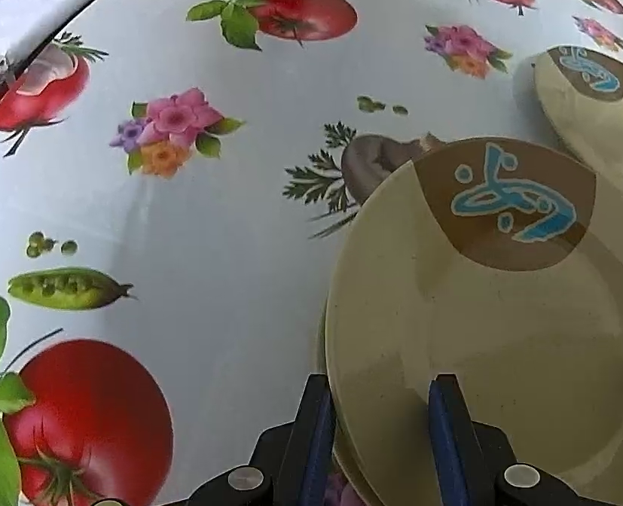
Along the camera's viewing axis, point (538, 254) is 15 cm out.
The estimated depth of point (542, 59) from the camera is 23 cm.
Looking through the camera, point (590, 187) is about 16 cm away.
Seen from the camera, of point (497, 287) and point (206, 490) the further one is point (497, 287).
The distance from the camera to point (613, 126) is 23 cm.
